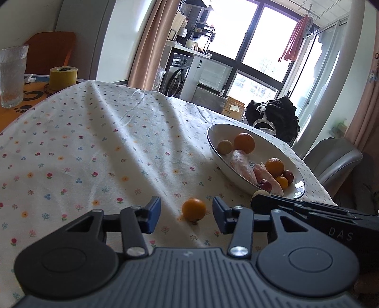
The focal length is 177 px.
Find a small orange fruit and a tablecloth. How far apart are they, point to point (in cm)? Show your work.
Small orange fruit: pixel (193, 210), depth ~ 17.4 cm
Tablecloth: pixel (95, 147), depth ~ 21.9 cm
Gap in the image plane ~ 15.0 cm
Depth gap = 21.9 - 17.4 = 4.5 cm
Straight-line distance = sqrt(gap in the image plane**2 + depth gap**2) = sqrt(15.0**2 + 4.5**2) = 15.7 cm
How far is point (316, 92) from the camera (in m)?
1.175
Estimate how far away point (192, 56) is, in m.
1.841
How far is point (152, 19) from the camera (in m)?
0.868
